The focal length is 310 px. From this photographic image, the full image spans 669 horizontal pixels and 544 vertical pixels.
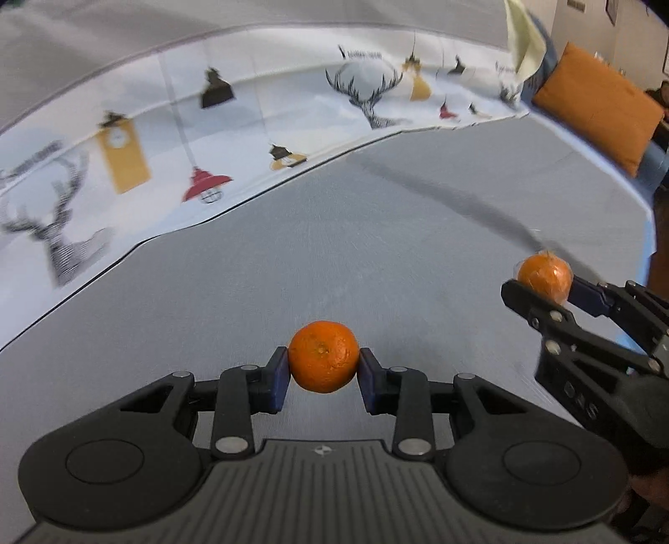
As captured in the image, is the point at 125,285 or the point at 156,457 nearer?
the point at 156,457

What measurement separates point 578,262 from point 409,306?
294mm

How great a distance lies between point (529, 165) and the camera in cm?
54.2

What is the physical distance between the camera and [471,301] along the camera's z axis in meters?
0.328

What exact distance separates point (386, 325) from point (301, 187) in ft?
0.797

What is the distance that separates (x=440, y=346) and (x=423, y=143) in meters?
0.415

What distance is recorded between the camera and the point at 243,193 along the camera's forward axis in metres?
0.429

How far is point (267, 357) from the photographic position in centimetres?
28.3

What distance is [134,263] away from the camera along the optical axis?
0.341 m

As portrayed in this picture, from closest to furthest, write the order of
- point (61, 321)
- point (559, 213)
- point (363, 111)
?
point (61, 321), point (559, 213), point (363, 111)

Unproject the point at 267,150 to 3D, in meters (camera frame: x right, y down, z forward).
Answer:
(-0.097, -0.214, 0.481)

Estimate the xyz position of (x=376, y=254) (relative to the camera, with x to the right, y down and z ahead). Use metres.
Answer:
(0.060, -0.030, 0.368)

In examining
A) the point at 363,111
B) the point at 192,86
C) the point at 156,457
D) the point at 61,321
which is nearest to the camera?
the point at 156,457

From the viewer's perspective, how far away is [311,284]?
33.8cm

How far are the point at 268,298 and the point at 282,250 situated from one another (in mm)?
69

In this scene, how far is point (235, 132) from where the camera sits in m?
0.458

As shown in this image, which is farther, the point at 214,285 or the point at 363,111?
the point at 363,111

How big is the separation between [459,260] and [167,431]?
1.223ft

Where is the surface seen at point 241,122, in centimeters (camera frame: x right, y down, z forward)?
(-13.9, -25.9, 45.4)

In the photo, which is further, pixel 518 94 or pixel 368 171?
pixel 518 94

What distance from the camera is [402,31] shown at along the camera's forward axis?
496 millimetres

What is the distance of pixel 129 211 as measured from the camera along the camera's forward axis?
1.266ft

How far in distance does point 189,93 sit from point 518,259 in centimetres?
53.7
